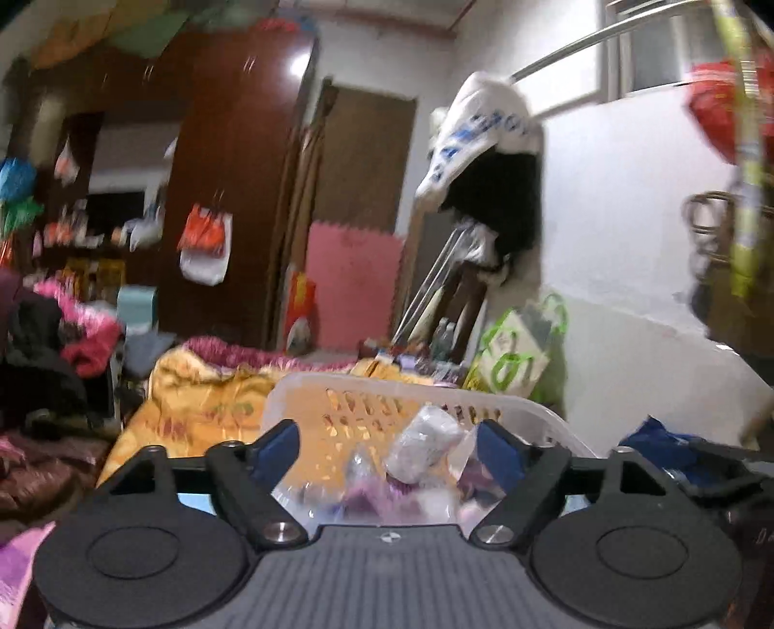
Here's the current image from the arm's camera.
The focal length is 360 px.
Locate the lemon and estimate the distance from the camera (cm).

I'd need a view that shows the lemon, and this one doesn't.

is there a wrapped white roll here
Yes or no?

Yes.

